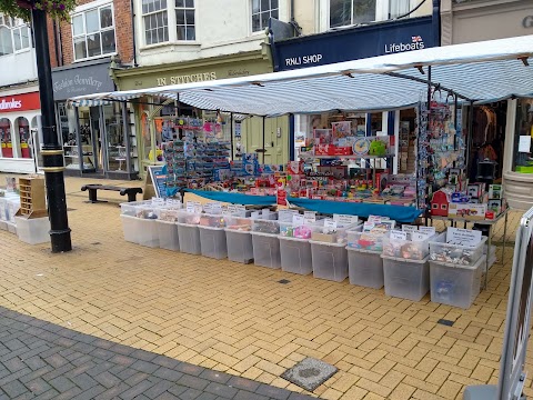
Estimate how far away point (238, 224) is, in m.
5.926
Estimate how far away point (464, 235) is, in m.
4.557
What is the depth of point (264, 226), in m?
5.639
